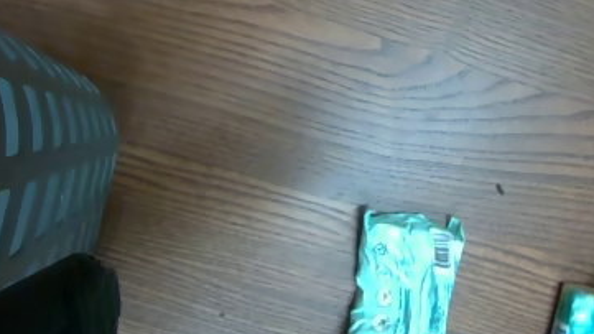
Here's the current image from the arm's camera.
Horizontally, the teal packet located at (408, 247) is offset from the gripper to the right.
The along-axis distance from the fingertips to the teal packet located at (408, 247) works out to 21.7 cm.
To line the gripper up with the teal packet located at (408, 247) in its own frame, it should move 3.0 cm to the right and 18.4 cm down.
